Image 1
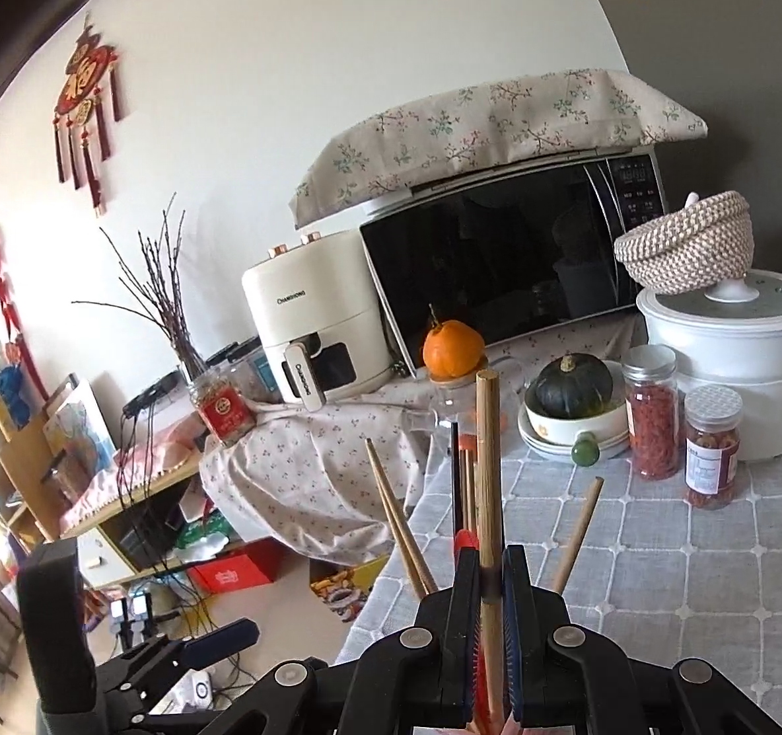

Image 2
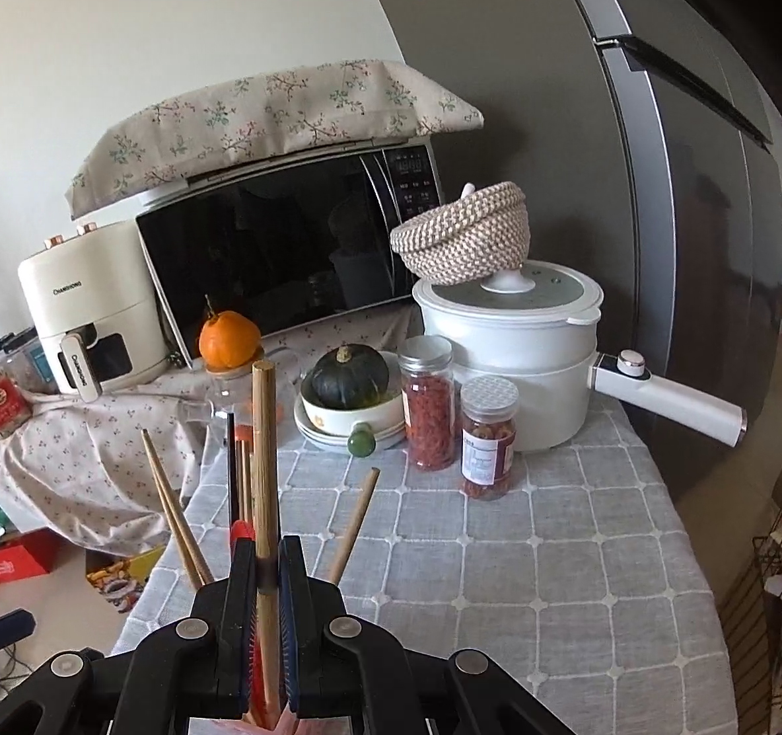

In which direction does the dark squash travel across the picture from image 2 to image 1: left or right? right
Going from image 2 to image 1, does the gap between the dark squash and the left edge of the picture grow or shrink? grow
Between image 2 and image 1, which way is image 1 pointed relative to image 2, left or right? left
